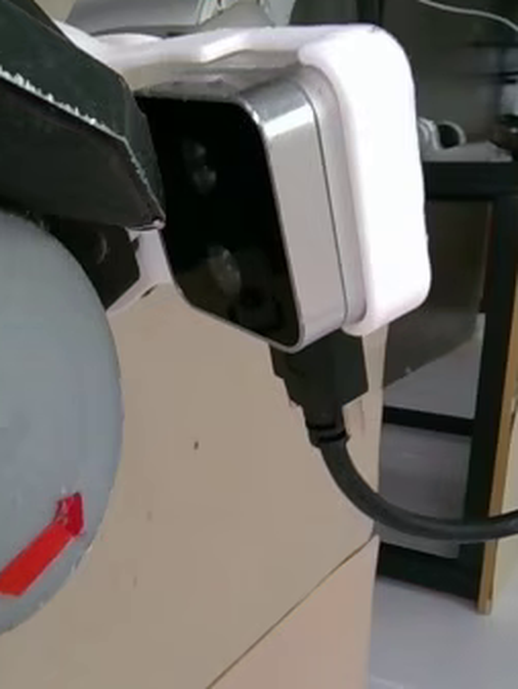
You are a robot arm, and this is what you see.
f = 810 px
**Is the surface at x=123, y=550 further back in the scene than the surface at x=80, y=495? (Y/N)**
Y

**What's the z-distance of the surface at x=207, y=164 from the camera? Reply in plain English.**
12.8 centimetres or so.

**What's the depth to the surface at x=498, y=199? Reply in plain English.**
It's about 122.8 centimetres away.

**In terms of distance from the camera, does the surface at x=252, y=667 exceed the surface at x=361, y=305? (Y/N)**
Y

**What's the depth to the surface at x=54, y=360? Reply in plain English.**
Somewhere near 8.8 centimetres.

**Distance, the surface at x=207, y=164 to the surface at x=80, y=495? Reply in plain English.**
About 5.9 centimetres.

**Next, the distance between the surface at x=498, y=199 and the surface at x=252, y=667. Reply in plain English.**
roughly 87.8 centimetres

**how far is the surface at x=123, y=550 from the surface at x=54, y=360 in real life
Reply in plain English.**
roughly 32.7 centimetres

